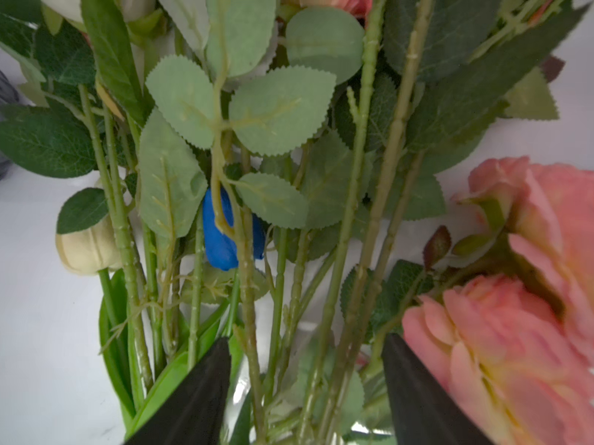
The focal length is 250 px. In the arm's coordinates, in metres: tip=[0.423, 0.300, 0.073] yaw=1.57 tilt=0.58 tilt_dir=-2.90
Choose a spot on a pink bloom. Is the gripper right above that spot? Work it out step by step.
Pink bloom: pixel (575, 249)
Spot straight below the gripper: (320, 315)
Offset right in the picture ≈ 0.085 m
Offset up in the picture ≈ 0.039 m
Picture right, in the arm's axes = (cos(yaw), sin(yaw)) = (cos(1.57), sin(1.57)) = (0.001, 1.000)
Picture up, in the arm's axes = (-sin(yaw), cos(yaw)) = (-1.000, 0.001)
Move = offset right × picture right + offset up × picture up = 0.085 × (0.001, 1.000) + 0.039 × (-1.000, 0.001) = (-0.039, 0.085) m
Target = tip + move = (0.423, 0.300) + (-0.039, 0.085) = (0.384, 0.385) m
Length of the move = √((-0.039)² + 0.085²) = 0.094 m
Lined up (within 0.02 m)? 0.094 ≥ 0.02, so no
